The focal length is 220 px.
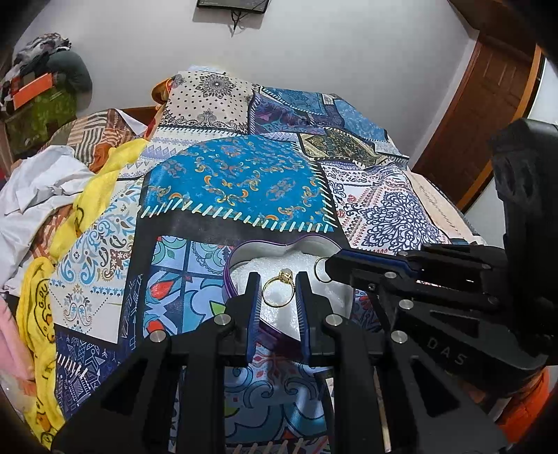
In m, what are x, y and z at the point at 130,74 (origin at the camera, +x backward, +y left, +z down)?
(-0.861, 0.957, -0.963)

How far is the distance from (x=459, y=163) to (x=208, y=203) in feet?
6.915

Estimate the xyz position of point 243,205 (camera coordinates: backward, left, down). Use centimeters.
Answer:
(-22.4, 3.8, -2.1)

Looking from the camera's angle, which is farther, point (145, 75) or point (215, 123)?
point (145, 75)

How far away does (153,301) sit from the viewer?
0.133m

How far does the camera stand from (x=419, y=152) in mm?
1898

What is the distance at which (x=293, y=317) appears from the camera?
5.41 inches

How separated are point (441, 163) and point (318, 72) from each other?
143.6 cm

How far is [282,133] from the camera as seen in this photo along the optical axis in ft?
1.436

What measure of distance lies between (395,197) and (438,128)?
2.203 metres

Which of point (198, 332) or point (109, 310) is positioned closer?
point (198, 332)

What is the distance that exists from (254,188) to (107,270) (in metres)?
0.190

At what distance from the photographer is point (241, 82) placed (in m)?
0.517

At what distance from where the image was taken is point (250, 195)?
243 mm

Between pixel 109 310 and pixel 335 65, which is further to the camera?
pixel 335 65

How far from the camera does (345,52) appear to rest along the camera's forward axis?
3.564ft

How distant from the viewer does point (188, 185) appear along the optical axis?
0.203 metres

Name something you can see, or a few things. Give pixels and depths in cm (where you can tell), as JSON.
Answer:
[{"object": "pale stone", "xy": [279, 290], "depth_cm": 15.3}, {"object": "heart-shaped purple tin", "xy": [230, 283], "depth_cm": 13.4}, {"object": "patchwork bedspread", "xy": [237, 182], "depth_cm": 24.8}, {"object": "wooden door", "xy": [488, 104]}]
